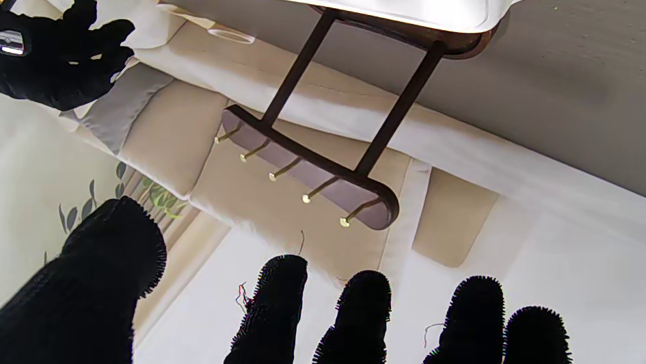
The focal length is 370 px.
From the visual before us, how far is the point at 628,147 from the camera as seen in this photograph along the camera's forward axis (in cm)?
34.6

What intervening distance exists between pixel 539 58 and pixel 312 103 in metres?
0.391

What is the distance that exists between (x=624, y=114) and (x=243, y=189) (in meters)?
0.501

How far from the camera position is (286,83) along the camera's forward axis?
0.453 metres

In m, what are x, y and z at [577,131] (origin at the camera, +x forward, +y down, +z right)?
(0.374, -0.049, 0.248)

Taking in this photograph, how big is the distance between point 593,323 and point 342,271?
0.295 meters

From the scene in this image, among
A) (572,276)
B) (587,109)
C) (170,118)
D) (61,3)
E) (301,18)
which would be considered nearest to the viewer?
(587,109)

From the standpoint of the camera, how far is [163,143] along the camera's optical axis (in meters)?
0.692

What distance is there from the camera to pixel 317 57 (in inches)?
25.76

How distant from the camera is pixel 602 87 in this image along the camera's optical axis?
298 mm

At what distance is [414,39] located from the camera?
39.5 centimetres

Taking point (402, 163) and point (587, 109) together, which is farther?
point (402, 163)

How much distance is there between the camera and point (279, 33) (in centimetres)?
64.5

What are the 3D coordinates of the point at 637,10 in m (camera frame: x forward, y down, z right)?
(0.222, -0.096, 0.178)

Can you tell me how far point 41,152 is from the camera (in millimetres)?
857

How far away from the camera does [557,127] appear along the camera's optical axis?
392 millimetres

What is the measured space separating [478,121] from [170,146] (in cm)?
51.7

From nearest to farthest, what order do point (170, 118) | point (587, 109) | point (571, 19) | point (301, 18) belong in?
point (571, 19)
point (587, 109)
point (301, 18)
point (170, 118)

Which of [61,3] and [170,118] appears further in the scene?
[61,3]

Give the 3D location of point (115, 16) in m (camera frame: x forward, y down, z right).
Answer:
(0.945, -0.409, -0.516)

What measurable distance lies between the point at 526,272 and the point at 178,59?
74.7 centimetres

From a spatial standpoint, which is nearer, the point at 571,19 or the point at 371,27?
the point at 571,19

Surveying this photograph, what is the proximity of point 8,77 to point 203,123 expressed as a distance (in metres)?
0.421
